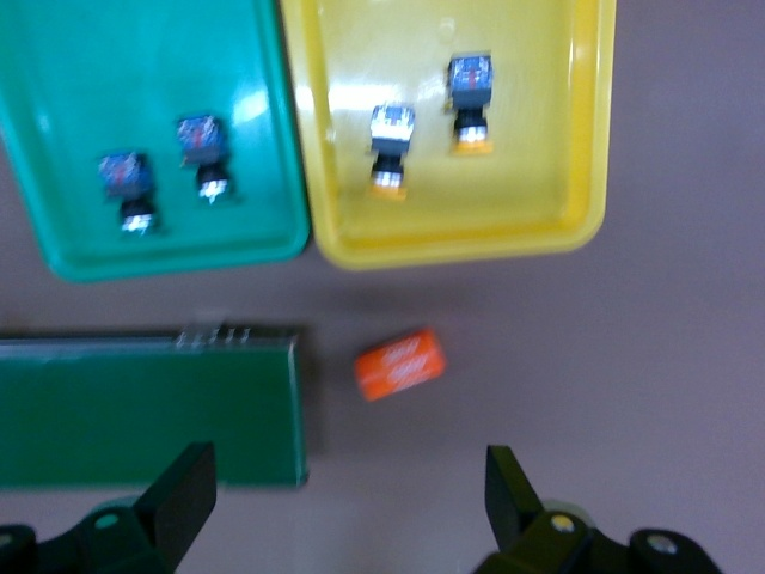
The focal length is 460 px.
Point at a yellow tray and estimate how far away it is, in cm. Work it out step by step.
Pixel: (563, 226)
Endpoints: (300, 135), (609, 135)
Size in pixels = 609 - 300 = 309 px
Actual size ≈ 26.6 cm
Distance from the camera = focal length · actual size / size in pixels = 460 · 26.6 / 309 = 39.6 cm
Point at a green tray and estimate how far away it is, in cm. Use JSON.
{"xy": [72, 239], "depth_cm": 44.7}
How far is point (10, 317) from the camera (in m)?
0.477
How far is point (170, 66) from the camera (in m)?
0.405
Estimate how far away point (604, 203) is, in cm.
41.6
